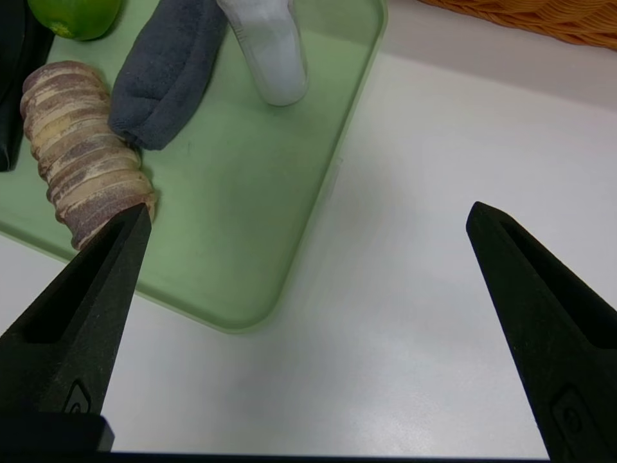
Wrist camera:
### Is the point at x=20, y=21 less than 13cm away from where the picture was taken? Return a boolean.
False

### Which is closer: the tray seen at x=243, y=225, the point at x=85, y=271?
point at x=85, y=271

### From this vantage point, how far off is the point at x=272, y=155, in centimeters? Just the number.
30.2

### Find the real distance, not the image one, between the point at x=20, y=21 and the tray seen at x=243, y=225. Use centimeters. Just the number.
24.0

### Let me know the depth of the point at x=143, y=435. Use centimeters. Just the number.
27.9

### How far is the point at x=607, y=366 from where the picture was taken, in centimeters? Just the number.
7.2

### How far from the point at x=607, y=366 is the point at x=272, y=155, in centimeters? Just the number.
25.4

